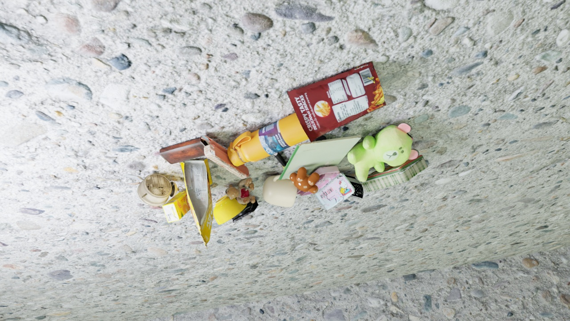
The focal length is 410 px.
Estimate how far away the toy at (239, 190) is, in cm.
132.1
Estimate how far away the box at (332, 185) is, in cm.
131.3
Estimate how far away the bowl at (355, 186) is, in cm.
138.5
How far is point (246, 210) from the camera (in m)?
1.409
